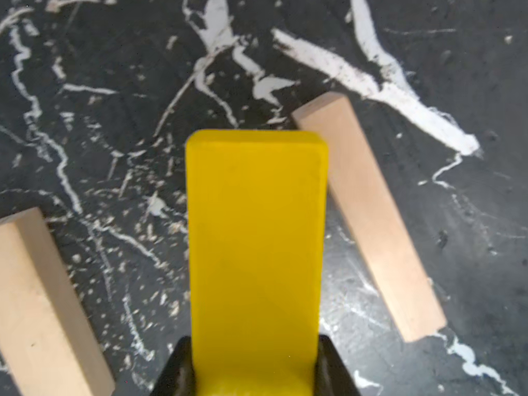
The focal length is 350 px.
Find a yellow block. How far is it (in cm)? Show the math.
Position in the image: (258, 175)
Edges: (190, 294), (319, 294)
Size in pixels = 319 - 190 = 129 px
Real size ≈ 2.7 cm
Depth = focal length · real size / size in pixels = 350 · 2.7 / 129 = 7.3 cm
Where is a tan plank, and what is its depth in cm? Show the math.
Position in the image: (358, 185)
Edges: (348, 228), (395, 205)
Size in pixels = √((395 - 348)² + (228 - 205)²) = 52 px
Real size ≈ 1.7 cm
Depth = focal length · real size / size in pixels = 350 · 1.7 / 52 = 11.4 cm
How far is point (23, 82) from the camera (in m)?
0.122
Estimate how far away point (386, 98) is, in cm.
12.0
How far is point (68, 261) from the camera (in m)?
0.134
